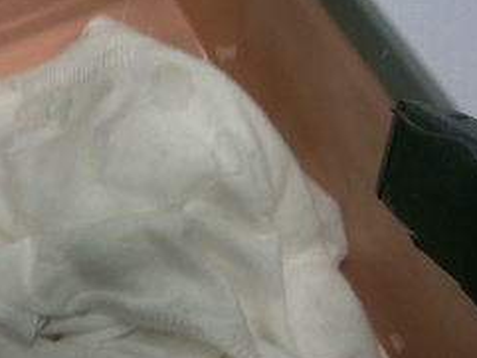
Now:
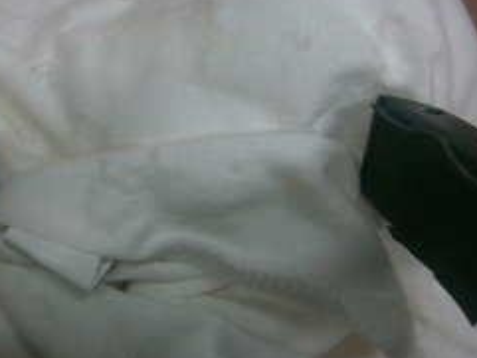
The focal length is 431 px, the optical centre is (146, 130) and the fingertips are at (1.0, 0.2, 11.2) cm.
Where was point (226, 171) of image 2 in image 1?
[120, 242]
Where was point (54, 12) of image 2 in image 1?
[2, 139]
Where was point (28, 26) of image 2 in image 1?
out of view
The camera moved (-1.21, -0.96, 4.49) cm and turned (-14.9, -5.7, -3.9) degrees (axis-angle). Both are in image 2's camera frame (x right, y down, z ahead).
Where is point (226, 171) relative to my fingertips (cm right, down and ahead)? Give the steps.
In image 1: (120, 242)
Lens distortion: small
Without the rotation = (120, 242) rotated by (14.9, 5.7, 3.9) degrees = (160, 127)
Shift in x = 160 - 226 = -66 px
Pixels from centre = 160 - 146 = 14 px
Depth = (focal length × move right - pixels from centre × move ahead) / shift = (431 × (-1.21) - 14 × 4.49) / (-66) = (-521.51 - 62.86) / (-66) = -584.37 / (-66) = 8.9 cm
Right of the camera = (x - centre x) × depth / focal length = (226 - 146) × 8.9 / 431 = 1.7 cm
Down from the camera = (y - centre y) × depth / focal length = (171 - 130) × 8.9 / 431 = 0.8 cm
From the fingertips = (right, down, depth) - fingertips = (1.7, 0.8, 8.9) - (1.0, 0.2, 11.2) = (0.7, 0.6, -2.3) cm
Between the fingers? yes
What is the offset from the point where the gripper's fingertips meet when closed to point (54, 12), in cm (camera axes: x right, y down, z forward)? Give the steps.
In image 1: (2, 139)
Lens distortion: small
Without the rotation = (2, 139) rotated by (14.9, 5.7, 3.9) degrees = (48, 18)
Shift in x = 48 - 54 = -6 px, too small to triangulate
Estimated depth ≈ 11.0 cm
Right of the camera = (x - centre x) × depth / focal length = (54 - 146) × 11.0 / 431 = -2.3 cm
Down from the camera = (y - centre y) × depth / focal length = (12 - 130) × 11.0 / 431 = -3.0 cm
From the fingertips = (right, down, depth) - fingertips = (-2.3, -3.0, 11.0) - (1.0, 0.2, 11.2) = (-3.3, -3.2, -0.2) cm
Between the fingers? no
